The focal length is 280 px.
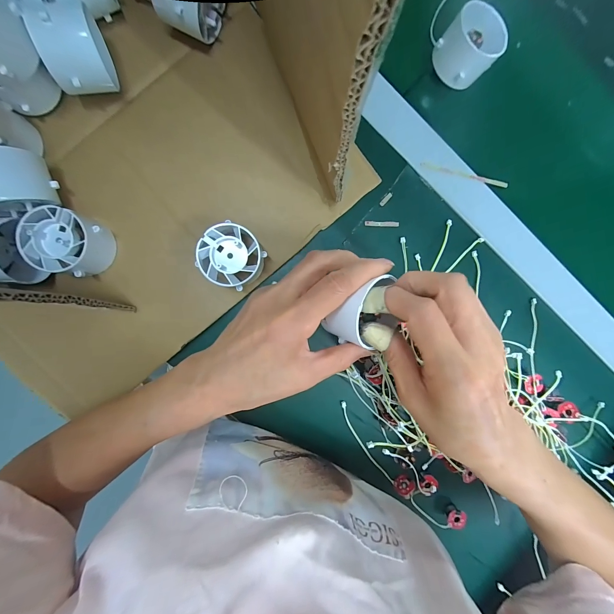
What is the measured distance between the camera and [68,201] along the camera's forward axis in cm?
23.8

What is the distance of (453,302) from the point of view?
147mm

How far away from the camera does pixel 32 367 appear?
0.825 ft

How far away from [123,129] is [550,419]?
0.48 meters

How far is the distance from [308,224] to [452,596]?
27.4 centimetres

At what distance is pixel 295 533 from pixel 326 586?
0.086 feet

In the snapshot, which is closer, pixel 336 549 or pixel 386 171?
pixel 336 549

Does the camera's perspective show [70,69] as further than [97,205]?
No

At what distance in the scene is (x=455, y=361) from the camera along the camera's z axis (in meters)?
0.14

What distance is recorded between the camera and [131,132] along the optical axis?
0.783 ft

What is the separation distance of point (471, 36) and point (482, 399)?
0.985 ft

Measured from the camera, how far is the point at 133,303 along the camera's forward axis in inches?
9.77

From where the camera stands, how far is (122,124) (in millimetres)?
238

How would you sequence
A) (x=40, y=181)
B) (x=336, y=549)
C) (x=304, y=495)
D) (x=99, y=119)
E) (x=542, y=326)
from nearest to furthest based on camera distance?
1. (x=336, y=549)
2. (x=304, y=495)
3. (x=40, y=181)
4. (x=99, y=119)
5. (x=542, y=326)

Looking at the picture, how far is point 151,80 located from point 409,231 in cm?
26.0

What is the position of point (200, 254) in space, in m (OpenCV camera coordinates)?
(-0.083, -0.042, 0.223)

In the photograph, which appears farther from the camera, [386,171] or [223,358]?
[386,171]

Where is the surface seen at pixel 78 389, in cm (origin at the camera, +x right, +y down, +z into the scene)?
(-21.2, 7.7, 26.6)

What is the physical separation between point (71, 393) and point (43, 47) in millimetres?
263

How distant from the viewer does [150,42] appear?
0.23 metres

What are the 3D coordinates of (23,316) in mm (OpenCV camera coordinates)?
(-248, 8, 252)

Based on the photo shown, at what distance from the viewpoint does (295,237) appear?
25.8cm

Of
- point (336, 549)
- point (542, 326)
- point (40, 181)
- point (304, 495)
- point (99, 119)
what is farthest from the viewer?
point (542, 326)
